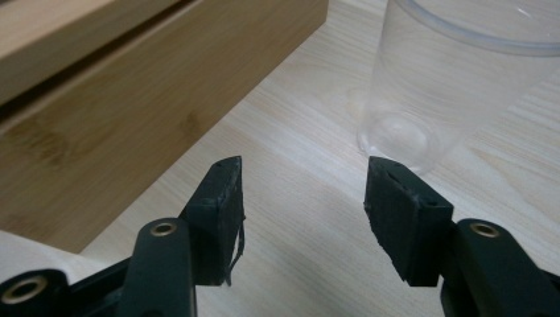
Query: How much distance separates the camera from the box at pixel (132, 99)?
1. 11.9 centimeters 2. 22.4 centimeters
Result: 1.
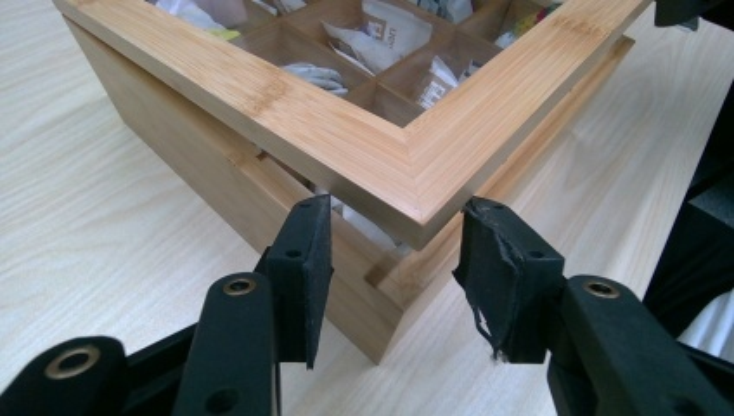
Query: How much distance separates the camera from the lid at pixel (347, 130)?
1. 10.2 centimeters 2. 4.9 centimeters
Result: 1.
